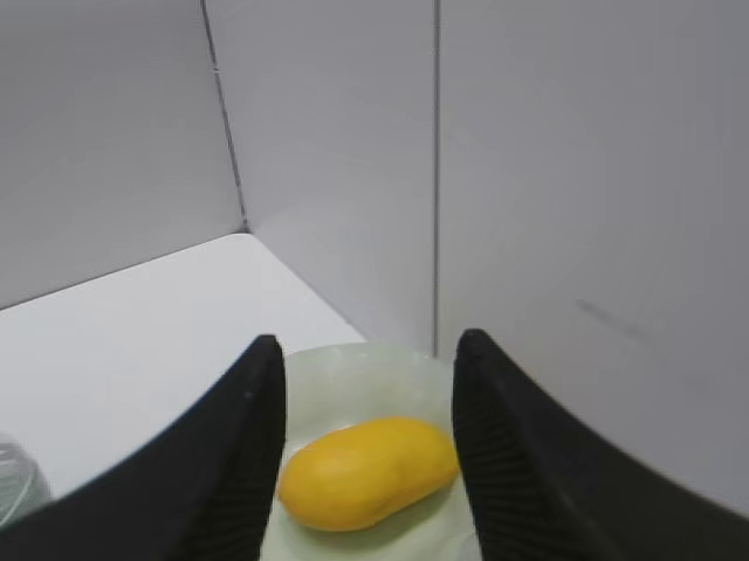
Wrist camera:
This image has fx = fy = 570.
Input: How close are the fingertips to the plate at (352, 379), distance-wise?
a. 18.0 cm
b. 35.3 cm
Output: b
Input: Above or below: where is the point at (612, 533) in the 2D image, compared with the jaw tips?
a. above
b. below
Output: b
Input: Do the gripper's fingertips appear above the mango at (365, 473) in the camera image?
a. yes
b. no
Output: a
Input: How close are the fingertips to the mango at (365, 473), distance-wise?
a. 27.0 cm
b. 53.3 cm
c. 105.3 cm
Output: a
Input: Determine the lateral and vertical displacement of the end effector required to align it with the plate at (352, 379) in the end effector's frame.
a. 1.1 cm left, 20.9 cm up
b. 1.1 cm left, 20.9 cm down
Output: b
